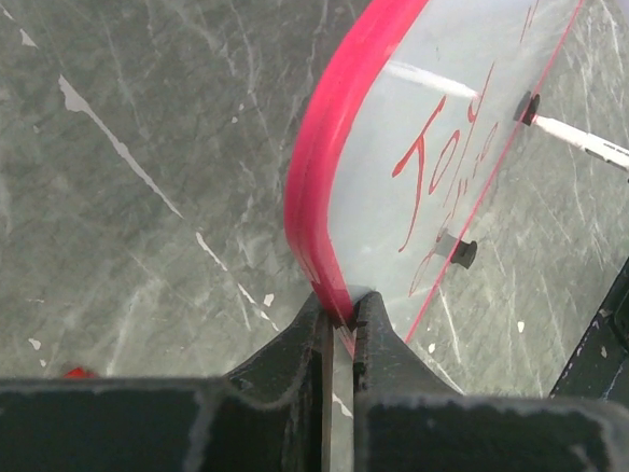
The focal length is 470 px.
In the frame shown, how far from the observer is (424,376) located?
78mm

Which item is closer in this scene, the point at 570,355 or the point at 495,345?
the point at 495,345

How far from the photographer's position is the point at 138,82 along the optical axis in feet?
0.967

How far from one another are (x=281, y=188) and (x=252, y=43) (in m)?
0.102

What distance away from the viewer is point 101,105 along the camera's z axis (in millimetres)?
285

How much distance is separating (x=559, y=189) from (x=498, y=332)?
17.4cm

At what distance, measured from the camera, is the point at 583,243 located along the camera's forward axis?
464 mm

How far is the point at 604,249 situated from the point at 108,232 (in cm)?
48.3

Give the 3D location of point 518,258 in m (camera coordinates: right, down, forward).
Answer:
(0.193, 0.021, 0.420)

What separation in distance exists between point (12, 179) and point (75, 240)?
4.3 centimetres

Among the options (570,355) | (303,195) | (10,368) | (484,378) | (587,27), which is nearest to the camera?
(303,195)

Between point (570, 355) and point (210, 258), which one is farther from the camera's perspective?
point (570, 355)

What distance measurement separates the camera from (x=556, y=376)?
42.3 centimetres

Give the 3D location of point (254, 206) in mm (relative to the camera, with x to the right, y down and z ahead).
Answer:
(-39, -20, 317)

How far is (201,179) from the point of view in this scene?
0.304 m

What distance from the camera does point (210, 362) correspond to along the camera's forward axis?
0.294m

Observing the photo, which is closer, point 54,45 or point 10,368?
point 10,368

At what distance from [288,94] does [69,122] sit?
5.41 inches

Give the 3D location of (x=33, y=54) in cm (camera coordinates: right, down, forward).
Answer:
(-15.3, -10.0, 27.4)

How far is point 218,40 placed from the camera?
1.046 feet

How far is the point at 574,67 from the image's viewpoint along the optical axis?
19.47 inches

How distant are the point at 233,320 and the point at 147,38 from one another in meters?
0.183

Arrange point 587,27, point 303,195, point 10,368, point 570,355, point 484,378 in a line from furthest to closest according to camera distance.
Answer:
point 587,27
point 570,355
point 484,378
point 10,368
point 303,195
